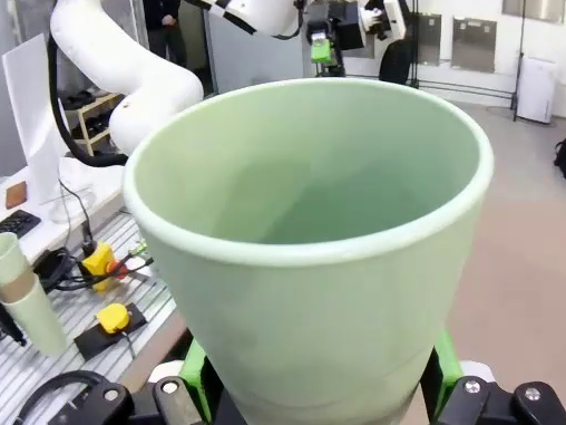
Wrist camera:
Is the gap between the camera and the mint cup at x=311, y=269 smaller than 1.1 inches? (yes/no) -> No
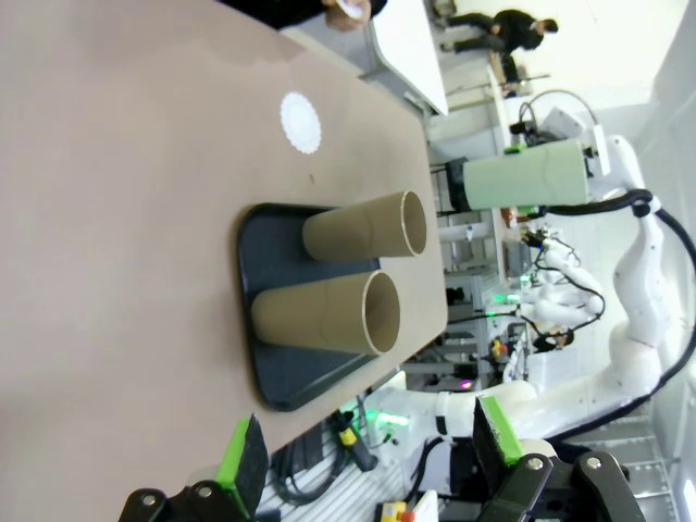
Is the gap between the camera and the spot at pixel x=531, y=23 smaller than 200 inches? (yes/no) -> Yes
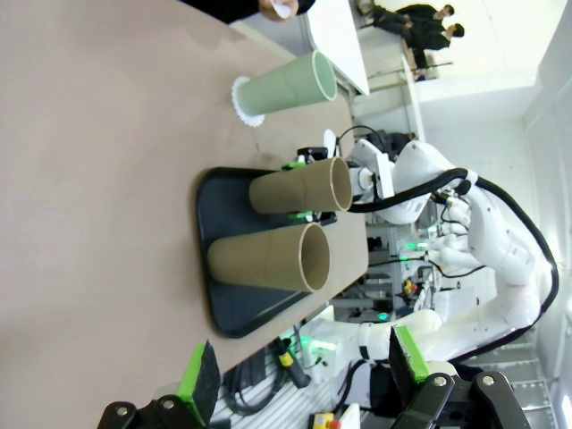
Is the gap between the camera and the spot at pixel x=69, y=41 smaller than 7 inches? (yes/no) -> No
